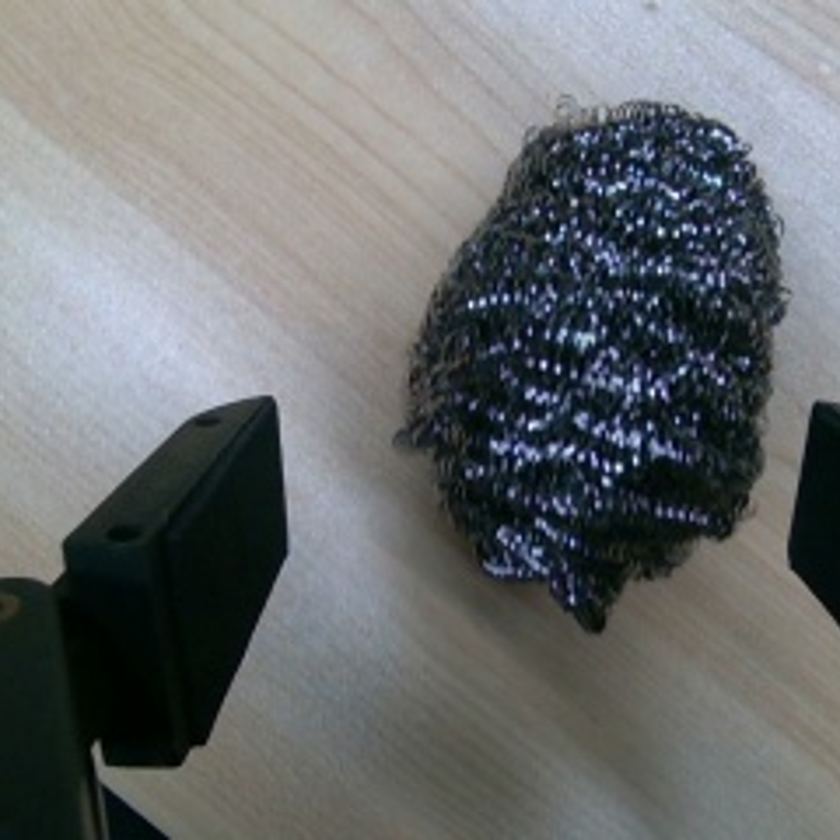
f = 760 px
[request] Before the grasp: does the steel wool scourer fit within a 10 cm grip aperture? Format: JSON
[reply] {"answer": true}
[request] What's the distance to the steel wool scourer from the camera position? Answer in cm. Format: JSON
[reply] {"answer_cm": 9.1}
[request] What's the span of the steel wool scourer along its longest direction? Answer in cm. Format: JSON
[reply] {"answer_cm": 6.7}
